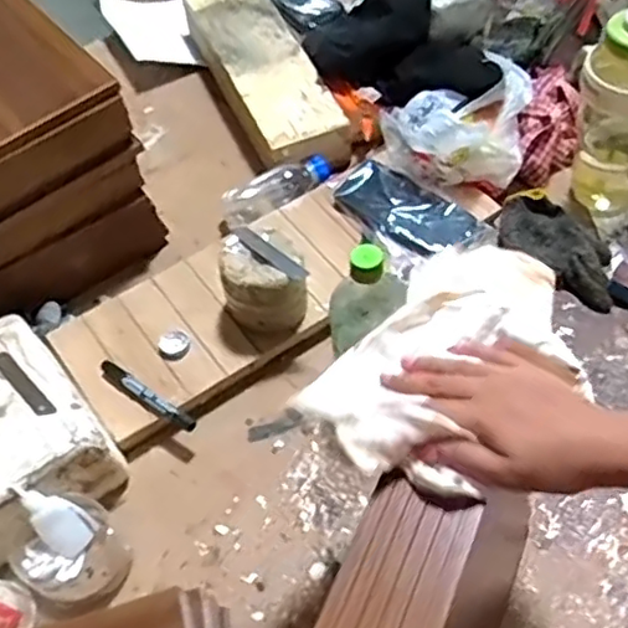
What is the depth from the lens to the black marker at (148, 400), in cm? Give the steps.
Edge pixels: (101, 365), (192, 430)
Physical size across the view ≈ 11.8 cm
Size in the image = √((192 − 101)² + (430 − 365)²) = 112 px
Focal length ≈ 720 px
Depth = focal length × physical size ÷ size in the image = 720 × 11.8 ÷ 112 = 75.9 cm
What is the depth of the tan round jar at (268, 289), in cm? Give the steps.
Edge pixels: (264, 232), (264, 337)
Physical size across the view ≈ 11.5 cm
Size in the image = 337 − 232 = 105 px
Depth = focal length × physical size ÷ size in the image = 720 × 11.5 ÷ 105 = 78.9 cm
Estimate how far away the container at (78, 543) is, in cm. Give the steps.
Edge pixels: (9, 560), (132, 560)
Physical size across the view ≈ 11.6 cm
Size in the image = 132 − 9 = 123 px
Depth = focal length × physical size ÷ size in the image = 720 × 11.6 ÷ 123 = 67.9 cm
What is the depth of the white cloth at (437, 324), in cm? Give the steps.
Edge pixels: (554, 274), (366, 476)
Physical size across the view ≈ 20.2 cm
Size in the image = √((554 − 366)² + (476 − 274)²) = 276 px
Depth = focal length × physical size ÷ size in the image = 720 × 20.2 ÷ 276 = 52.7 cm
